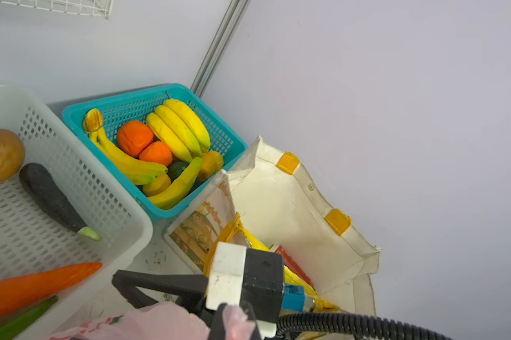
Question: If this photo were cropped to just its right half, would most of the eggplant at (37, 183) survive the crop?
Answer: no

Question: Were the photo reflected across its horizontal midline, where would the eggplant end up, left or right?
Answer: left

